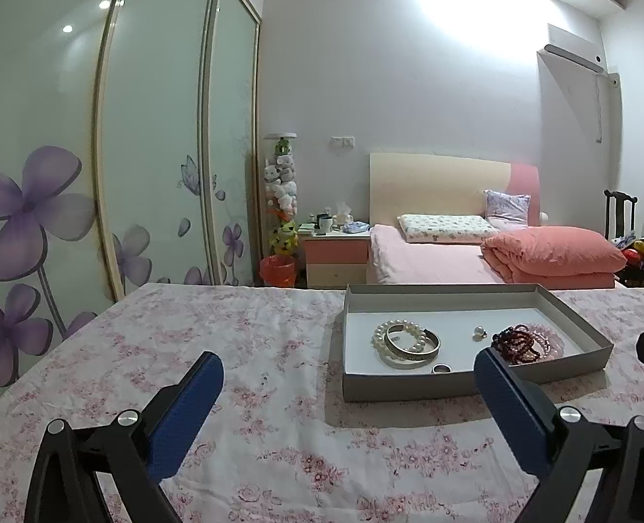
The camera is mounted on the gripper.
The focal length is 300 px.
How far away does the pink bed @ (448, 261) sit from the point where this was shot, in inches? 59.9in
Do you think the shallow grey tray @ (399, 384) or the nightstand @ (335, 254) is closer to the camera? the shallow grey tray
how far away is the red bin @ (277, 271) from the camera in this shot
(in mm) 2054mm
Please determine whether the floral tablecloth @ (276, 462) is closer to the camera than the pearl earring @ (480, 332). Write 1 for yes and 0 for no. 1
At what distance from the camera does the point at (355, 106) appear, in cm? 209.3cm
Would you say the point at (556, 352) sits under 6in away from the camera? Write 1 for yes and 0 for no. 0
